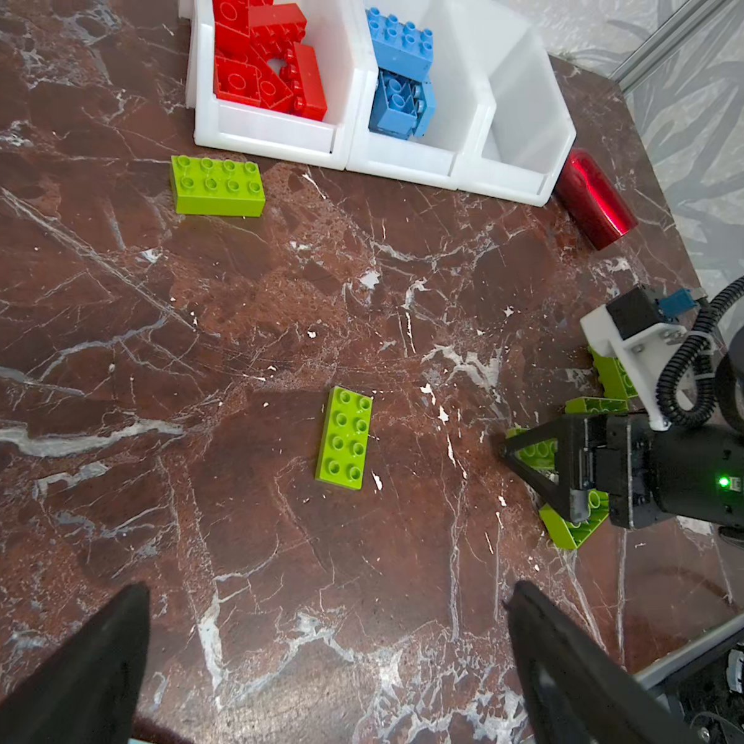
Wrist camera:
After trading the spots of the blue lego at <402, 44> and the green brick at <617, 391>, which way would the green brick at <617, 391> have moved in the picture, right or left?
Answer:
Left.
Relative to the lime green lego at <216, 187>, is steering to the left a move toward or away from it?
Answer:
Toward.
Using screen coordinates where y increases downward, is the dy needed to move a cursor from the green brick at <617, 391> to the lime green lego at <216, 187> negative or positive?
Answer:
Negative.
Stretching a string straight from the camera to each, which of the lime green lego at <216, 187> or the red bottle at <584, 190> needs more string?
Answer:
The red bottle.
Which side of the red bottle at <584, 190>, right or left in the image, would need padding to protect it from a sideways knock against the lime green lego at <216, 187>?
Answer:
Left.
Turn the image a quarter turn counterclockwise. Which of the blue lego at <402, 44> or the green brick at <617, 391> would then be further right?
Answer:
The green brick.
